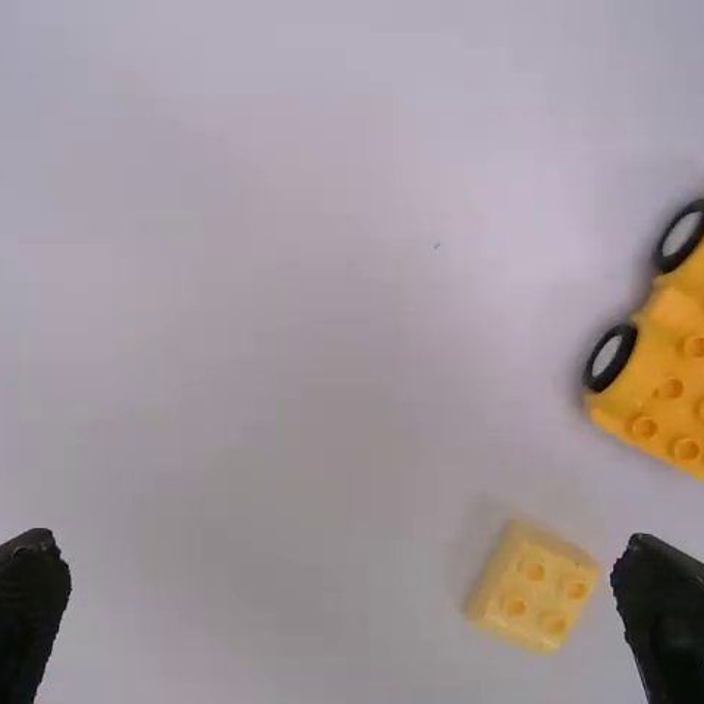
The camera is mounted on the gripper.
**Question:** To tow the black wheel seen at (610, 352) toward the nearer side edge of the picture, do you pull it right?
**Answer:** Yes.

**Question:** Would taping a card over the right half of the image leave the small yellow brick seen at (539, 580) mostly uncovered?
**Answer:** No.

